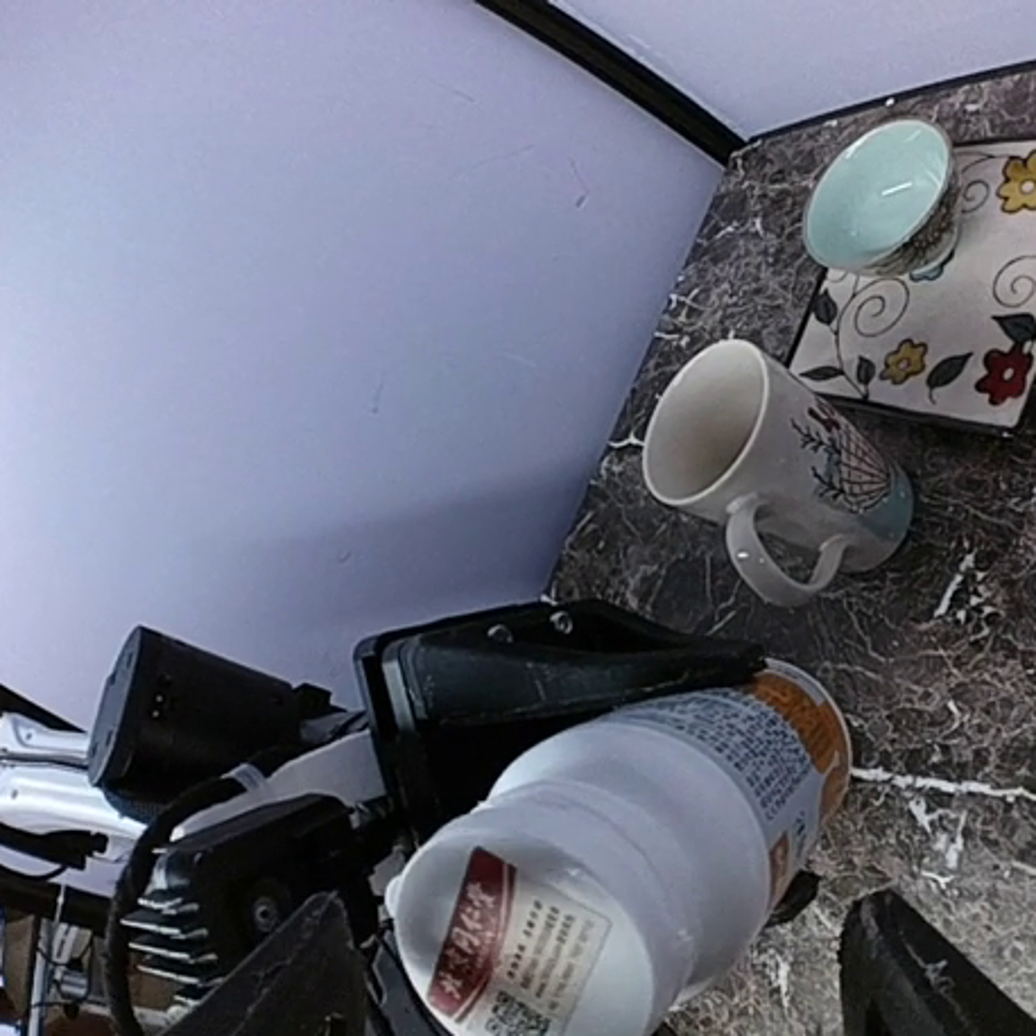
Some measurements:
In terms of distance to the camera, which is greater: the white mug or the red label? the white mug
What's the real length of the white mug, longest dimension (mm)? about 154 millimeters
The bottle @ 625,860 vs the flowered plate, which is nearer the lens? the bottle
